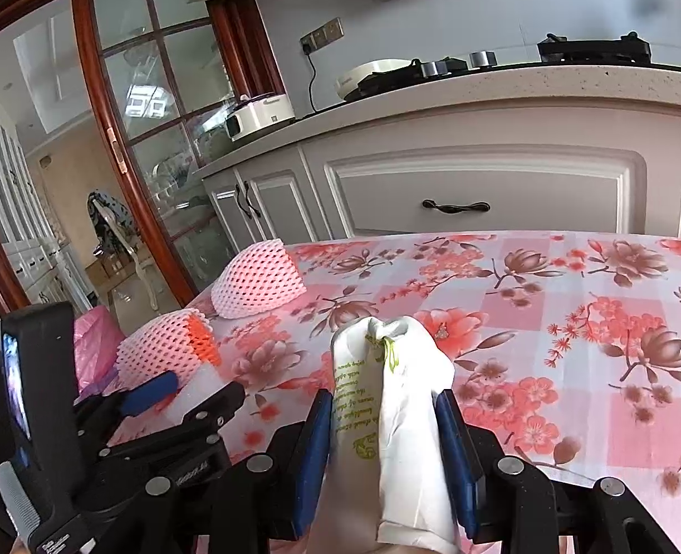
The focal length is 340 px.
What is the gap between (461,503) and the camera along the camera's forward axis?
2.41 inches

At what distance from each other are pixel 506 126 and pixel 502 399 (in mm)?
371

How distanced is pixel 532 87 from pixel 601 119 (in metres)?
0.09

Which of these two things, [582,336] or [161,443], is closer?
[161,443]

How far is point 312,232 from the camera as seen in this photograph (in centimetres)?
92.8

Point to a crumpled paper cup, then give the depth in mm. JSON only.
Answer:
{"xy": [390, 427], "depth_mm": 84}

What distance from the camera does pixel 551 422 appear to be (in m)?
0.16

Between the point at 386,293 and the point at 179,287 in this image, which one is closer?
the point at 386,293

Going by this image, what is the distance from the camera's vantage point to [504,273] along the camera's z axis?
316 mm

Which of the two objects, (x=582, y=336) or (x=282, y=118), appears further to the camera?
(x=282, y=118)

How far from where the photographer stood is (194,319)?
33.4 cm

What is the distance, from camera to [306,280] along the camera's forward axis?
0.45m

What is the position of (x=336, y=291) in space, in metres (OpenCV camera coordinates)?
(-0.005, 0.016, 0.397)

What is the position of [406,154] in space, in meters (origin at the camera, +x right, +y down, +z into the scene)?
(0.108, -0.215, 0.561)

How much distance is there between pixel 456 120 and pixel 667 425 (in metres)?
0.46

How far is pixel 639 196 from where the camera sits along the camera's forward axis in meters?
0.30

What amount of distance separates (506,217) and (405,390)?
0.47 m

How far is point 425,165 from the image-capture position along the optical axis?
0.55 metres
